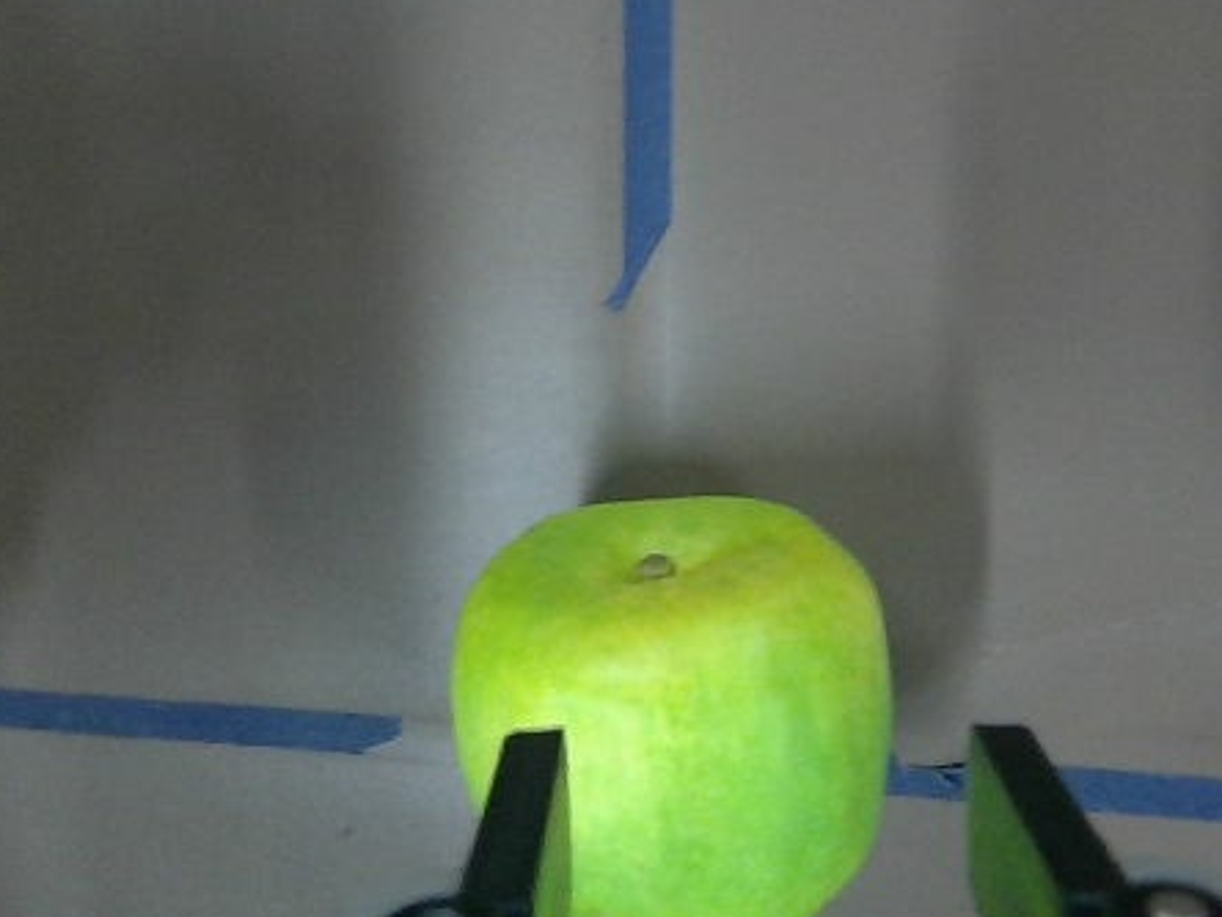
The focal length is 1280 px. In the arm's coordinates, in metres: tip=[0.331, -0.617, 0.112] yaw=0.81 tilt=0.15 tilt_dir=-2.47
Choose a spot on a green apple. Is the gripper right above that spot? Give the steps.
Green apple: pixel (700, 640)
Spot straight below the gripper: (790, 653)
Offset right in the picture ~ -0.015 m
Offset up in the picture ~ 0.002 m
Picture right, in the arm's axes = (cos(yaw), sin(yaw)) = (cos(0.81), sin(0.81)) = (0.689, 0.724)
Picture up, in the arm's axes = (-sin(yaw), cos(yaw)) = (-0.724, 0.689)
Move = offset right * picture right + offset up * picture up = -0.015 * (0.689, 0.724) + 0.002 * (-0.724, 0.689) = (-0.012, -0.009) m
Target = tip + move = (0.331, -0.617) + (-0.012, -0.009) = (0.319, -0.626) m
Length of the move = sqrt((-0.012)**2 + (-0.009)**2) = 0.015 m
Lined up (within 0.02 m)? 0.015 < 0.02, so yes
